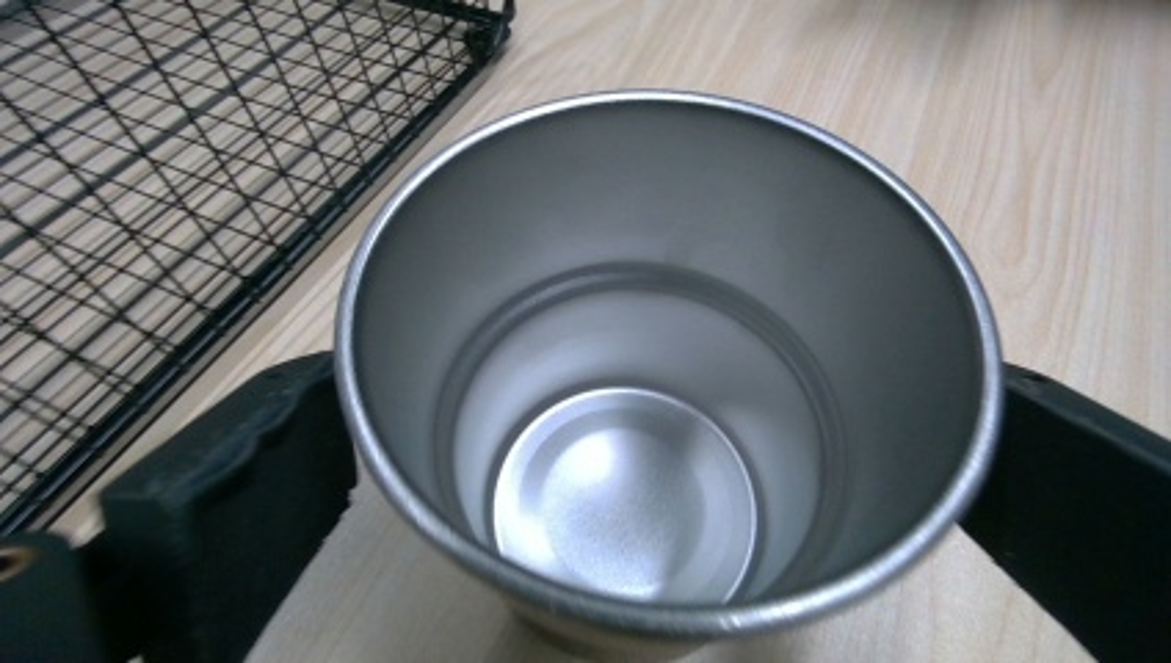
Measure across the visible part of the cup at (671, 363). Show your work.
Actual span ≈ 7.0 cm
Edges: (345, 415), (989, 314)
Apparent span = √((989 − 345)² + (415 − 314)²) = 652 px
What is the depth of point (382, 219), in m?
0.072
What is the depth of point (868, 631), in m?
0.126
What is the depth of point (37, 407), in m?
0.158
